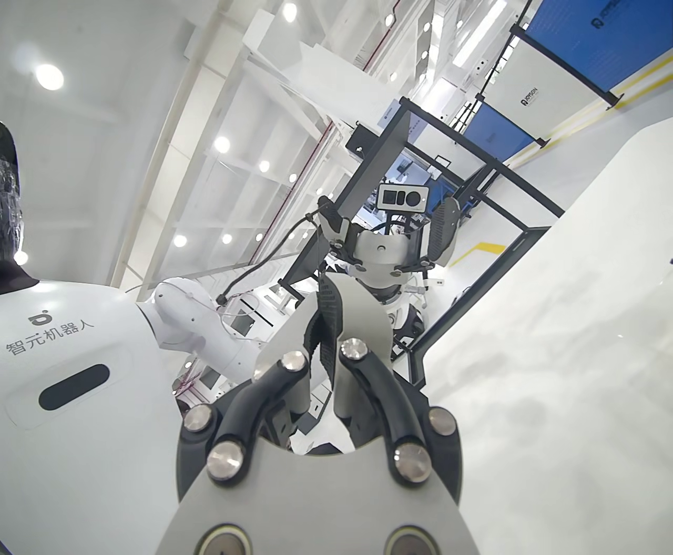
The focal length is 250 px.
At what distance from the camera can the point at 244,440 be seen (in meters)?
0.062

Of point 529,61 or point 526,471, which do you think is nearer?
point 526,471

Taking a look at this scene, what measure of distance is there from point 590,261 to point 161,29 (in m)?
3.350

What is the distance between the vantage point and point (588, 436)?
18.6 cm

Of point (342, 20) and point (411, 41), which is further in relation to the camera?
point (411, 41)

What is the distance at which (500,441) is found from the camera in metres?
0.260

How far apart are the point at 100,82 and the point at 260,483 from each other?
3.204 meters

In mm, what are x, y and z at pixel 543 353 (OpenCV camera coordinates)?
(256, 93, 286)

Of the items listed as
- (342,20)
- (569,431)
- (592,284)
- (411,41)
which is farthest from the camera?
(411,41)

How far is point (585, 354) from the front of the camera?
23.7 cm

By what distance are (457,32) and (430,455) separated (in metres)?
6.117

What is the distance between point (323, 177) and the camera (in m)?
5.047

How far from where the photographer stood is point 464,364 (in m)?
0.414

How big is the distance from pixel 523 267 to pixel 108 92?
323.0 cm

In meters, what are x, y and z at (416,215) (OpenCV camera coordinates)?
(0.120, -0.079, 0.341)

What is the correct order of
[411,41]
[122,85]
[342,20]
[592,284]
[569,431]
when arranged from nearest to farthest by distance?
[569,431] < [592,284] < [122,85] < [342,20] < [411,41]

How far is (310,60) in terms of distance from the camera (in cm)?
266.1

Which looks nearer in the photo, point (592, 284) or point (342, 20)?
point (592, 284)

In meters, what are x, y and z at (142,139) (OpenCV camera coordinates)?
(-1.924, -1.409, 2.543)

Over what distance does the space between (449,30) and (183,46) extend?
13.705ft

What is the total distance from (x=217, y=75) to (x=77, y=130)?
4.396 ft

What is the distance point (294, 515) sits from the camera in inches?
1.93

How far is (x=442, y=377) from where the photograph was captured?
445 millimetres
